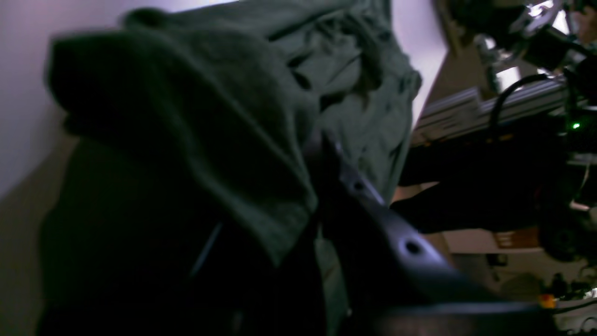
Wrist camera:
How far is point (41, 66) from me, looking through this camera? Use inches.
4.3 inches
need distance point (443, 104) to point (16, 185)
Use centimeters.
91.6 centimeters
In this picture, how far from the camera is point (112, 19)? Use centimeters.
13.5 centimeters
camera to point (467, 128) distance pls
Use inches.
31.2 inches
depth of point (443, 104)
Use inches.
31.3 inches
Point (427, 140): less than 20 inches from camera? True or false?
false
